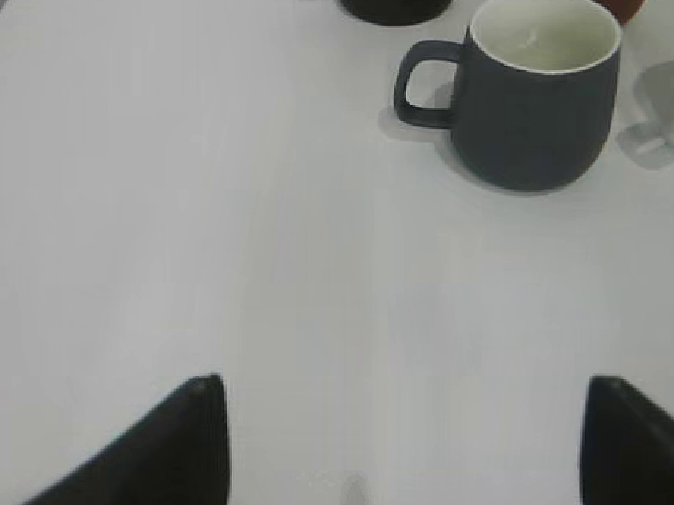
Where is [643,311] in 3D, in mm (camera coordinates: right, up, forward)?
(148, -28, 341)

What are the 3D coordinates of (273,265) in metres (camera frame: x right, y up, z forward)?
(-0.032, -0.007, 0.371)

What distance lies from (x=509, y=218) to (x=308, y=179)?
0.378ft

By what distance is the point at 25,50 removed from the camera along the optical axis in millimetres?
507

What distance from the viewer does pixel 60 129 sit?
451mm

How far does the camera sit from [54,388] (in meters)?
0.332

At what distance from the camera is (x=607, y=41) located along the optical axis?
36.2cm

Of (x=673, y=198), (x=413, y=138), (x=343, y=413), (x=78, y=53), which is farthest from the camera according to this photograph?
(x=78, y=53)

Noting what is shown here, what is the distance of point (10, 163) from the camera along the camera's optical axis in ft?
1.416

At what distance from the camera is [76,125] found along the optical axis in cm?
45.2

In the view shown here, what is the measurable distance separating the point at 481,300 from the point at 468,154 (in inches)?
3.53

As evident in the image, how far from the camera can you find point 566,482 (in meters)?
0.289

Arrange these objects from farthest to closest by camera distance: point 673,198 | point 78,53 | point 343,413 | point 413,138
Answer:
point 78,53
point 413,138
point 673,198
point 343,413

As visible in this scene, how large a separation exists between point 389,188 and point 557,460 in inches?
6.90

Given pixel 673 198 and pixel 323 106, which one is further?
pixel 323 106

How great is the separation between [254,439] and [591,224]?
20.7cm

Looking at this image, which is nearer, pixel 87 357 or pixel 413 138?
pixel 87 357

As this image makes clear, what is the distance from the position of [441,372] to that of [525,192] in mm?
128

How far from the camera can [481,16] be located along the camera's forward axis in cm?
37.9

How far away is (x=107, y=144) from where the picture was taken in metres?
0.439

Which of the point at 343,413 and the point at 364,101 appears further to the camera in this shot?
the point at 364,101

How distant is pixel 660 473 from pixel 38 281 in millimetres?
341

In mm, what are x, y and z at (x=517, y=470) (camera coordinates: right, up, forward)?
(74, -89, 293)
